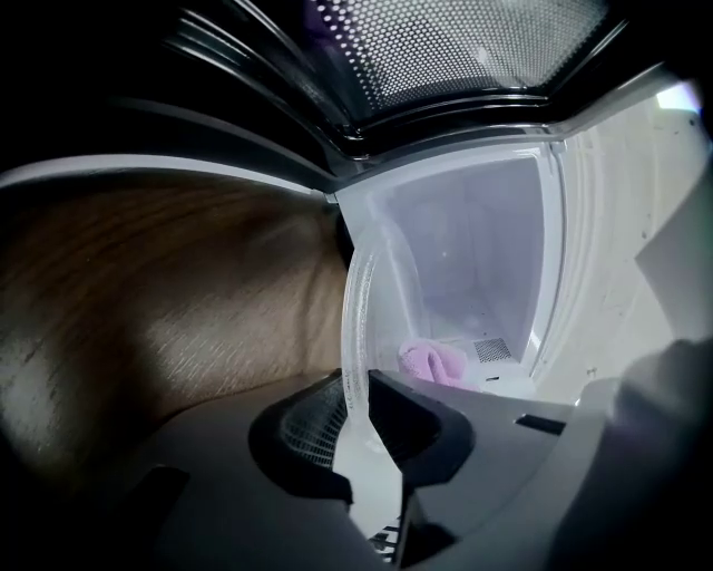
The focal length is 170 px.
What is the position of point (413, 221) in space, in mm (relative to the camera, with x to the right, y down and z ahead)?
(143, -167, 390)

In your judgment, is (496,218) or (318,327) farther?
(496,218)

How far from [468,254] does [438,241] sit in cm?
8.4

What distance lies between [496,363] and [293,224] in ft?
1.11

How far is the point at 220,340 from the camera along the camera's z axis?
0.06 metres

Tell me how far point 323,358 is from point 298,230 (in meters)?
0.11

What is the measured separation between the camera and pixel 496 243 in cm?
27.5

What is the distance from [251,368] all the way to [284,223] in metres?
0.10

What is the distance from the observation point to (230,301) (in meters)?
0.07

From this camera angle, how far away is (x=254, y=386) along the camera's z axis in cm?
7.0

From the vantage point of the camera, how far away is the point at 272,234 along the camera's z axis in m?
0.10

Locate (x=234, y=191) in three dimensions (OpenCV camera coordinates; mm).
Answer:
(-68, -55, 75)

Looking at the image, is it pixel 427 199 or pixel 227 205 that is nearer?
pixel 227 205

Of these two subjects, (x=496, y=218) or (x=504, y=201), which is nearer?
(x=504, y=201)

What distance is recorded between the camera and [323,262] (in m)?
0.16

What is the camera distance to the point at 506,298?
0.27m

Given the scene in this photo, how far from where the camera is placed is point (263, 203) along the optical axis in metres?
0.10

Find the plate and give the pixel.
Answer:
(373, 279)
